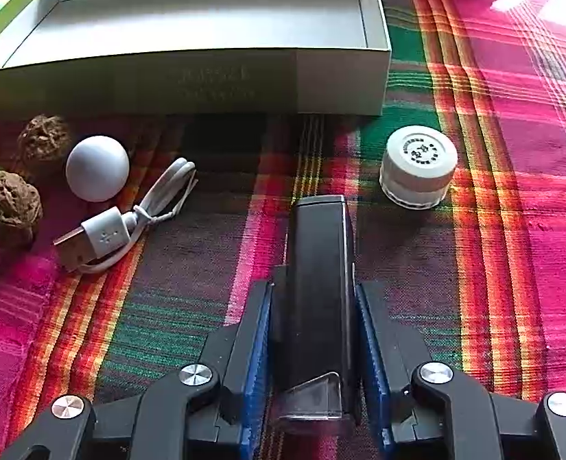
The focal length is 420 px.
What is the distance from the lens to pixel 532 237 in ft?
0.46

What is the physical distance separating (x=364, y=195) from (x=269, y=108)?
0.06 m

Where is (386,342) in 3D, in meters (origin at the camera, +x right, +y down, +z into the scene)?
(0.023, 0.025, 0.090)

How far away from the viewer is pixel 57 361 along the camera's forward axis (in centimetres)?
12.4

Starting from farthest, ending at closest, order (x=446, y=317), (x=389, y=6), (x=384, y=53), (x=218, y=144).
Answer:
(x=389, y=6)
(x=218, y=144)
(x=384, y=53)
(x=446, y=317)

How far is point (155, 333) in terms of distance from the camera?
13.1 cm

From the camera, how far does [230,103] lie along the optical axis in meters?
0.18

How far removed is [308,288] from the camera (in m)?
0.11

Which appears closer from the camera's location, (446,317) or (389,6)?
(446,317)

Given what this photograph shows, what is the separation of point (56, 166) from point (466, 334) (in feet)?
0.55

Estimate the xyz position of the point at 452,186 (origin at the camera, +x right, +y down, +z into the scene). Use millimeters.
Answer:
(66, -16, 156)

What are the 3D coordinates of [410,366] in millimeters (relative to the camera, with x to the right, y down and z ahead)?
(26, 29, 83)

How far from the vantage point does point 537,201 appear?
0.15 m

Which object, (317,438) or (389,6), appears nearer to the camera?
(317,438)

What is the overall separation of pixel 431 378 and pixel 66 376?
0.368ft

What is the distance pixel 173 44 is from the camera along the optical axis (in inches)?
8.57

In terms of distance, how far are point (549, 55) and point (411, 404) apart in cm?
24.0

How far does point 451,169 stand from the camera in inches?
5.42

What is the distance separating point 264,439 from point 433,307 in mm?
68

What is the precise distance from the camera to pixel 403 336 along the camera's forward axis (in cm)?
9.3

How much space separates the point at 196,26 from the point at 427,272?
191 millimetres

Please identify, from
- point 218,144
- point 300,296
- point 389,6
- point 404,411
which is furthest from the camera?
point 389,6

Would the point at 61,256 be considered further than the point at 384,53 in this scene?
No
